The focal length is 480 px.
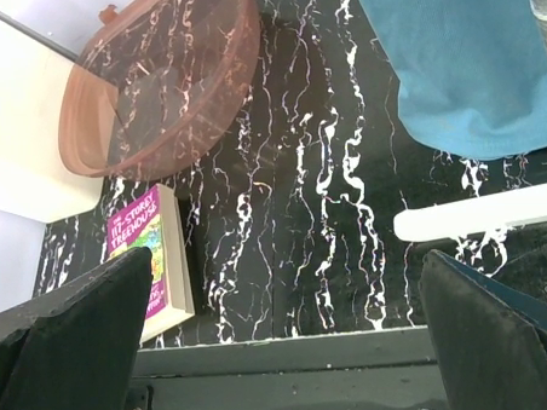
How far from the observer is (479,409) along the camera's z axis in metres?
0.10

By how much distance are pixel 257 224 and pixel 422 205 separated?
0.748 feet

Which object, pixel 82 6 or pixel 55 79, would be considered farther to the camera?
pixel 82 6

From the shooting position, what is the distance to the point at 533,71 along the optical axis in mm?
409

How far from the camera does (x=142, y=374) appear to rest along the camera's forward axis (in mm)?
686

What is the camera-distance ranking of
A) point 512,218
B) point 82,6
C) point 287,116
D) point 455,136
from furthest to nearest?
point 82,6 → point 287,116 → point 455,136 → point 512,218

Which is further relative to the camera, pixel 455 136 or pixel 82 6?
pixel 82 6

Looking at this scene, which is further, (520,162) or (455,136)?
(455,136)

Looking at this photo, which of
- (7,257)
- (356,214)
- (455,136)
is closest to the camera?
(455,136)

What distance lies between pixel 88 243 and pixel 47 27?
0.53 metres

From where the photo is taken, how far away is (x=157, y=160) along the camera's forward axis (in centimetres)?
67.9

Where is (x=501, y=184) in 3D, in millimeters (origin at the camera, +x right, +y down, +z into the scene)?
(226, -20, 460)

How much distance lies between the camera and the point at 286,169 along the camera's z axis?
2.095 ft

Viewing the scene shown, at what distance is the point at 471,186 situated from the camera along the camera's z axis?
0.48 metres

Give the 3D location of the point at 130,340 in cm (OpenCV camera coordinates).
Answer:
(-3.9, 3.7, 13.1)

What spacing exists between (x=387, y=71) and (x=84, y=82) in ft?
1.93

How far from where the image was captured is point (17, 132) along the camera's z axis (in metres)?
0.79

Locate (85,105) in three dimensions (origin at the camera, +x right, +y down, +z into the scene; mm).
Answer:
(-350, -185, 886)

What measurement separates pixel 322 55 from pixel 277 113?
0.10 meters

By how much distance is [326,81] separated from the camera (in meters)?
0.64

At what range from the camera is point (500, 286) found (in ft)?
0.34

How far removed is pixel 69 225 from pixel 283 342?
22.49 inches

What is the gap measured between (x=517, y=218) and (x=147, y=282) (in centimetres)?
38.3
